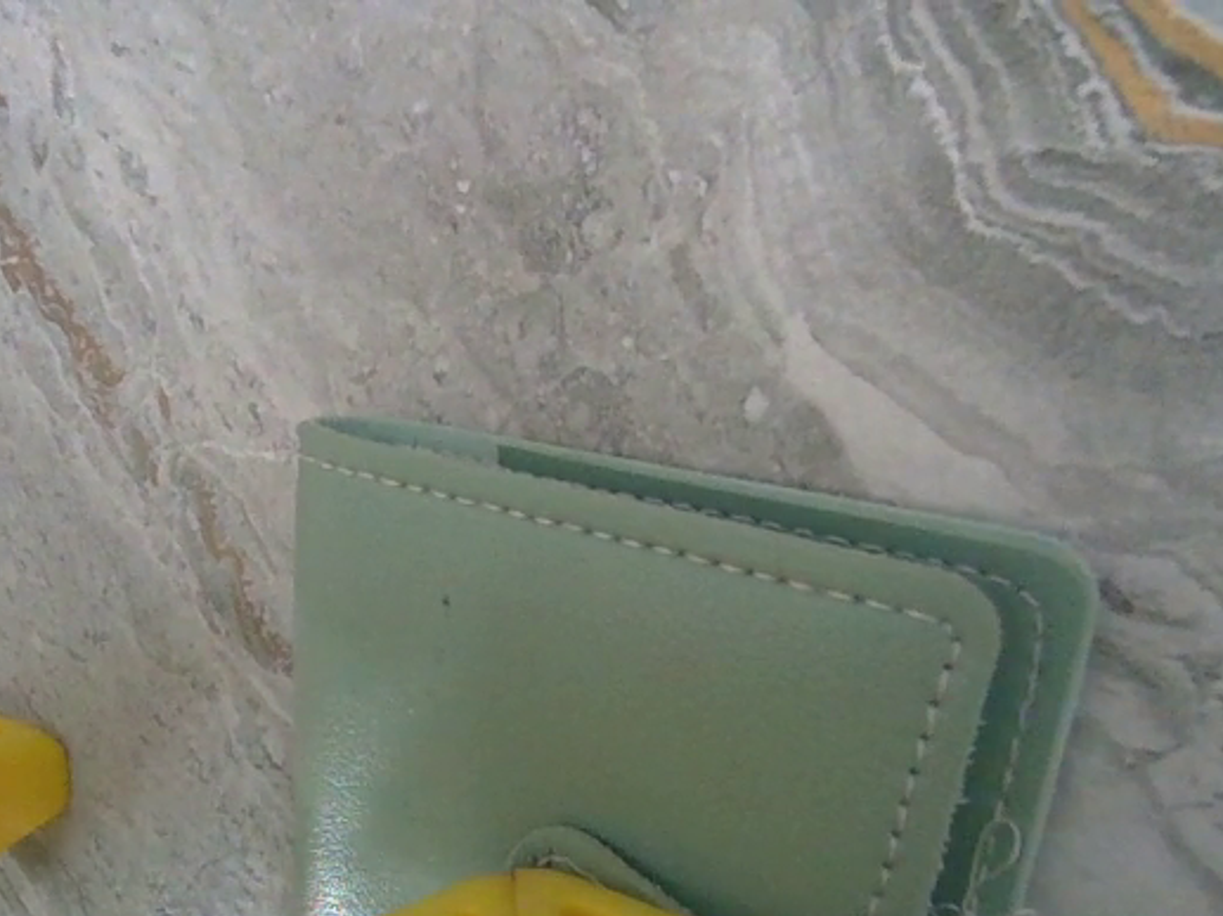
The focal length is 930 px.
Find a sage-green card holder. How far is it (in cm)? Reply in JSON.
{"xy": [796, 697], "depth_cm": 6.9}
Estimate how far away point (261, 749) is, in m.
0.109
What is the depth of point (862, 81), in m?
0.061
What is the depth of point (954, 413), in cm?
6.2
